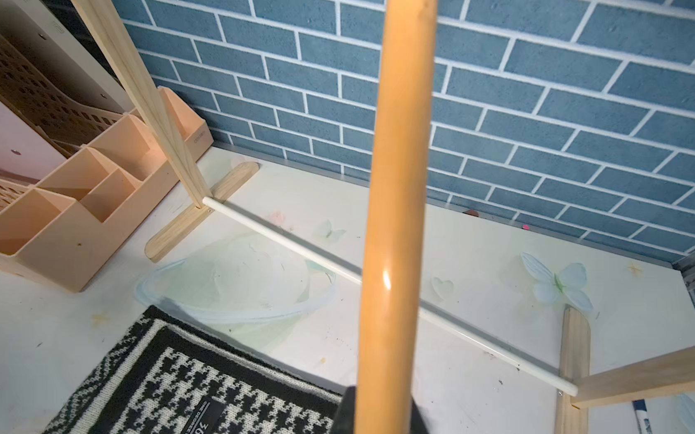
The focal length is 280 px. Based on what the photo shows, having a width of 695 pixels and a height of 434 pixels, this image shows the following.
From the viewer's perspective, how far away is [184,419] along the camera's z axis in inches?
11.68

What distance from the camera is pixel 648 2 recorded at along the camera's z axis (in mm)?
262

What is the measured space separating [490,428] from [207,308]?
1.278 ft

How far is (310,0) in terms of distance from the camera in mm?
386

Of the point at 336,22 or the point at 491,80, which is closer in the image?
the point at 491,80

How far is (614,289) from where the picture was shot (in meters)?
0.405

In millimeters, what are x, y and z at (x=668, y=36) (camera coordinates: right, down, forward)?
(328, -173, 271)

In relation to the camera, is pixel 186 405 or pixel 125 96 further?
pixel 125 96

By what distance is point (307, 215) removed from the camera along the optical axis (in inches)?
19.57

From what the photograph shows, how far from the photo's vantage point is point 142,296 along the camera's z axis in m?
0.406

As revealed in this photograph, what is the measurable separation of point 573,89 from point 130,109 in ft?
2.165

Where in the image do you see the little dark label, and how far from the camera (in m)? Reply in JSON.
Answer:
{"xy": [196, 431], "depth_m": 0.287}

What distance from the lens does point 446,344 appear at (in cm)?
36.1

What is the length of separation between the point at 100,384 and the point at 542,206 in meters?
0.655

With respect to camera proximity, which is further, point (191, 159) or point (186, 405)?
point (191, 159)

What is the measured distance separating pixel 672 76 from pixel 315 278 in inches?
19.17

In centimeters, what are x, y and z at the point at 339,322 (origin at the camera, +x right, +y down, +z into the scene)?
(-1.0, 13.8, 38.1)

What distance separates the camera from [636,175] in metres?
0.371
